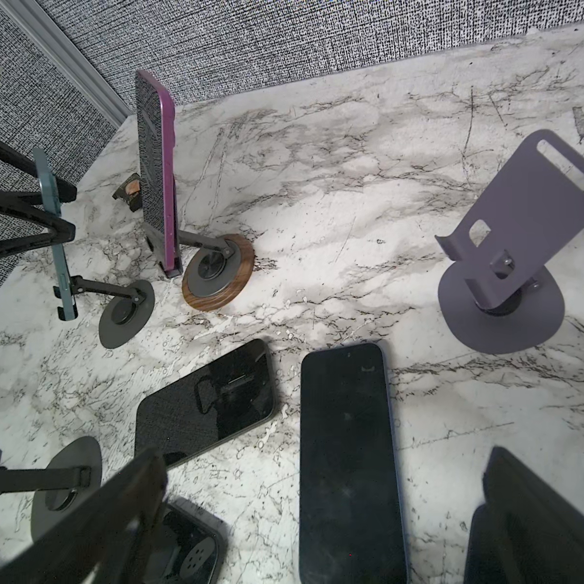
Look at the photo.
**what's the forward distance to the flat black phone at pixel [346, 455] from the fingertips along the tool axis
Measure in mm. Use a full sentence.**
Along where the gripper points, the separation between its tips and the flat black phone at pixel [346, 455] is 96 millimeters.

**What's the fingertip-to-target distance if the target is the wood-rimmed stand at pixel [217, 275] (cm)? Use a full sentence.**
From the end effector fingertips to the wood-rimmed stand at pixel [217, 275] it is 31.1 centimeters.

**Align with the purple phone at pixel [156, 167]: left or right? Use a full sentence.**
To line up with the purple phone at pixel [156, 167], the gripper must shift left.

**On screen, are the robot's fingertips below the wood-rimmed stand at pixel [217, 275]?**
Yes.

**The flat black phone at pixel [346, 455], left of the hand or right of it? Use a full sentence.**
In this image, the flat black phone at pixel [346, 455] sits on the gripper's right.

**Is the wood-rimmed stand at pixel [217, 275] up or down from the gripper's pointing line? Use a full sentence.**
To aim directly at the wood-rimmed stand at pixel [217, 275], the end effector must shift, in its own frame, down.

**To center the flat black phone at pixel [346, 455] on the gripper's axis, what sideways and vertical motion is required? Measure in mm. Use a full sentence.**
To line the gripper up with the flat black phone at pixel [346, 455] in its own frame, it should move 11 millimeters to the right and 119 millimeters down.

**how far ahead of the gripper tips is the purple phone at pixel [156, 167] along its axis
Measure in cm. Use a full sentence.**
The approach depth from the fingertips to the purple phone at pixel [156, 167] is about 21.9 centimeters.

